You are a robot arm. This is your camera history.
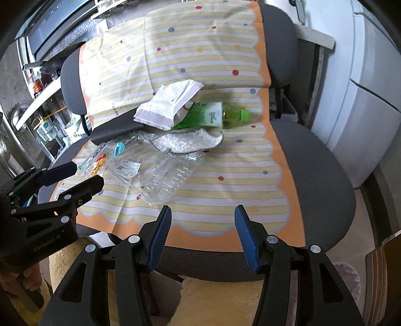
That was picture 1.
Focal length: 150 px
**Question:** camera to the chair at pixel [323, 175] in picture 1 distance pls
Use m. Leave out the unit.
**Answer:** 0.224

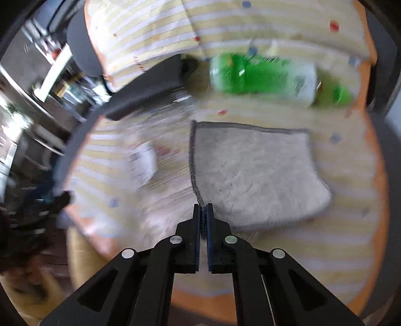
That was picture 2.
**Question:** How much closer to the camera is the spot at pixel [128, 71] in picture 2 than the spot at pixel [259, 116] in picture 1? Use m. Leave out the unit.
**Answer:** 0.084

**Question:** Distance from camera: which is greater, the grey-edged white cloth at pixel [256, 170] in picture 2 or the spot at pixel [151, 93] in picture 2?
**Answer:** spot at pixel [151, 93] in picture 2

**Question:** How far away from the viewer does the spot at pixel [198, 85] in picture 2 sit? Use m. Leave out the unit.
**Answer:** 0.245

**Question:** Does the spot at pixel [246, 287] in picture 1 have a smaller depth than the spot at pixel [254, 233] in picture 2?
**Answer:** no

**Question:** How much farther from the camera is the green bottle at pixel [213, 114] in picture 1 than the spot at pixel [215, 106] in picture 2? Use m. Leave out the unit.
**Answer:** 0.116

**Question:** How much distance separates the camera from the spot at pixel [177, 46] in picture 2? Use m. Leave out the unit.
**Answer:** 0.201

